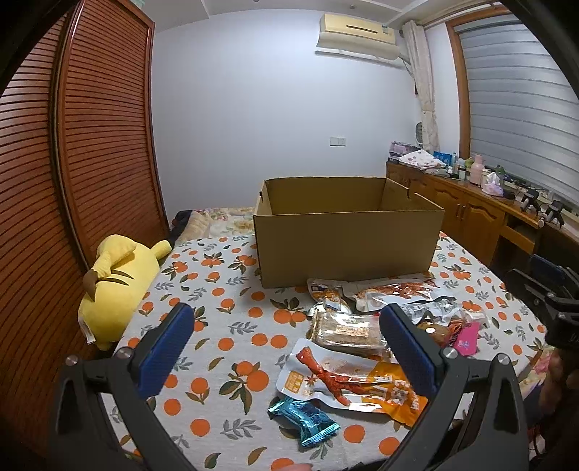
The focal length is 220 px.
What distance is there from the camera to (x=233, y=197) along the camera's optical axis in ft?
7.276

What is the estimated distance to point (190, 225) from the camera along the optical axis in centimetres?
105.3

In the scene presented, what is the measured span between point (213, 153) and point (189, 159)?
25.5 cm

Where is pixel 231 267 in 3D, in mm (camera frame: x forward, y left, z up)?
(402, 106, -50)

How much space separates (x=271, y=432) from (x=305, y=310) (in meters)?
0.176

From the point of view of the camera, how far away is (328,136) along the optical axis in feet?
6.714

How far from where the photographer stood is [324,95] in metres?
1.849

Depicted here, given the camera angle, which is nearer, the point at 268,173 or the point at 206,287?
the point at 206,287

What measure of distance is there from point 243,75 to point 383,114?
149.8 centimetres

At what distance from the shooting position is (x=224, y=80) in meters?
1.664

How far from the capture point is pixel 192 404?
0.555 feet

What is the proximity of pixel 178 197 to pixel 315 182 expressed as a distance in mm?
2057

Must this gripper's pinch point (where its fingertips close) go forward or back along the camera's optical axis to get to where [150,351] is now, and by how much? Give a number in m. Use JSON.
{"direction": "back", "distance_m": 0.067}

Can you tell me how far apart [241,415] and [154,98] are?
2.527 meters

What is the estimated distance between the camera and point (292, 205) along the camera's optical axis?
0.523 meters

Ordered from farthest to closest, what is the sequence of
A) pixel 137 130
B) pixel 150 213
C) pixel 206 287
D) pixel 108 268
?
1. pixel 150 213
2. pixel 137 130
3. pixel 108 268
4. pixel 206 287

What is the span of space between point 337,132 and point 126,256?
6.978 feet

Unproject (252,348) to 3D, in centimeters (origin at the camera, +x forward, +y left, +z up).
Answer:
(24.3, 4.3, -12.9)

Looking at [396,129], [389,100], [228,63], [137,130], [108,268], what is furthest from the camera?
[396,129]

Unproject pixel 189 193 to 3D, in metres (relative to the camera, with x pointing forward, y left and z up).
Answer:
(2.128, 1.029, 0.495)

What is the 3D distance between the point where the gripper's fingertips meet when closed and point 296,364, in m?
0.114

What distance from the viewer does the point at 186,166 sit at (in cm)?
199.8

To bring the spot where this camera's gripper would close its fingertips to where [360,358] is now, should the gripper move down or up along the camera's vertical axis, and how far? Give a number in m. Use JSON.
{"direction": "down", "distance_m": 0.085}

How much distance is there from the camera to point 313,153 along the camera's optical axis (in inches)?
83.39

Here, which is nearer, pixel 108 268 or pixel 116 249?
pixel 108 268

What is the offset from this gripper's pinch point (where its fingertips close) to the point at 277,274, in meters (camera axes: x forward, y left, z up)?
(0.205, 0.016, -0.017)

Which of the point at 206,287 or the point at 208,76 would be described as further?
the point at 208,76
